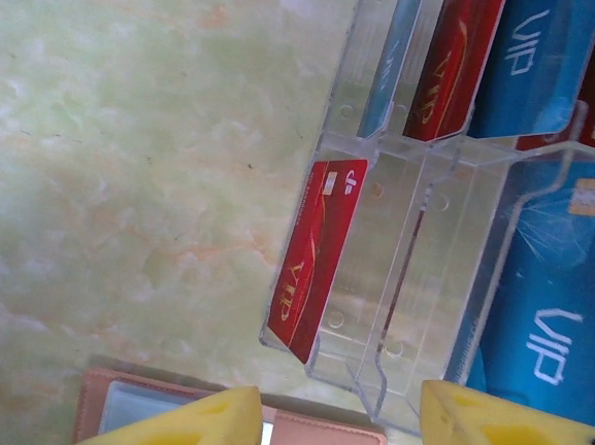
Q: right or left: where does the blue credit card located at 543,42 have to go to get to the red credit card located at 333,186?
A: Left.
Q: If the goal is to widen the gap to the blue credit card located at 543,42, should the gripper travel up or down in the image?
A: Down.
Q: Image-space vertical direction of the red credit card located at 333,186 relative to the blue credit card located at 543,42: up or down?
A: Down.
